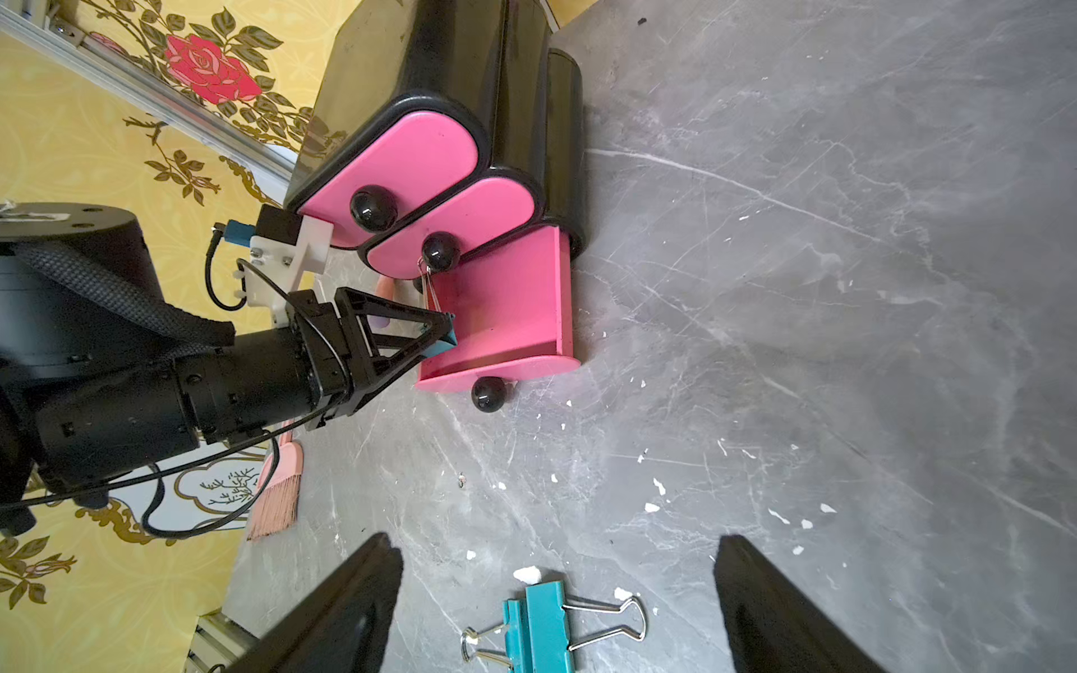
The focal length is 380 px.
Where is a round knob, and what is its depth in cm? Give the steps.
Location: (372, 202)
Edges: (350, 213), (395, 205)
Apparent span = √((395 - 350)² + (213 - 205)²) = 46 px
Real span ≈ 3.0 cm
Depth = focal length × real span / apparent span = 380 × 3.0 / 46 = 24.8 cm
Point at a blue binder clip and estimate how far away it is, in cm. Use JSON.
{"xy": [540, 648], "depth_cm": 25.0}
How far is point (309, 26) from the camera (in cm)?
53.6
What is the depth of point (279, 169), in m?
0.741
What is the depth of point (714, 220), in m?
0.286
